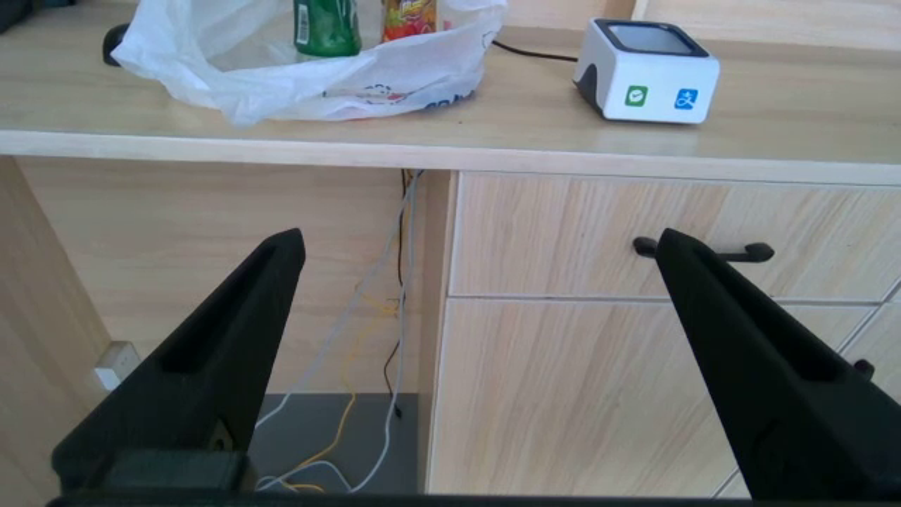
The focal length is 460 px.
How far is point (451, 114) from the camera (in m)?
0.399
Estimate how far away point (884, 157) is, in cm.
38.6
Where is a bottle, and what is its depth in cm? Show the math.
Location: (327, 26)
Edge pixels: (296, 28), (358, 28)
Apparent size = 358 - 296 = 62 px
Real size ~ 6.1 cm
Distance = focal length * real size / apparent size = 460 * 6.1 / 62 = 45.3 cm
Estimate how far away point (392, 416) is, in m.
1.206
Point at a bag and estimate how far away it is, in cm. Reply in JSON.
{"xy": [268, 86], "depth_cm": 30.0}
